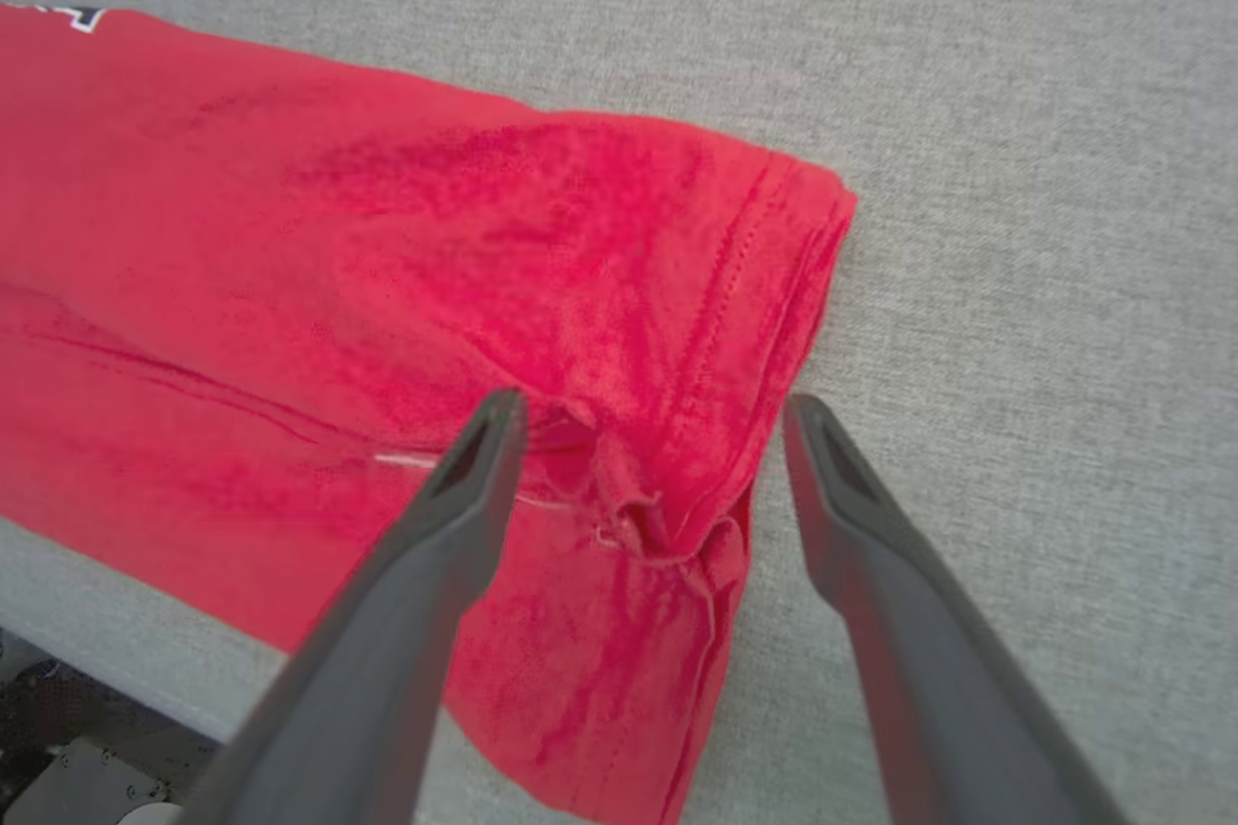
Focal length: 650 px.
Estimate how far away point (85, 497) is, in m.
0.174
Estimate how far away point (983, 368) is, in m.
0.140
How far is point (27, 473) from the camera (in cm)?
18.0
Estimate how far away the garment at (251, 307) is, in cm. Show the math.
Real size ~ 14.7 cm
Edge pixels: (173, 593), (320, 59)
Size in the image = sqrt((320 - 173)**2 + (593 - 59)**2) = 554 px
Distance from the camera = focal length * real size / size in the image = 650 * 14.7 / 554 = 17.2 cm
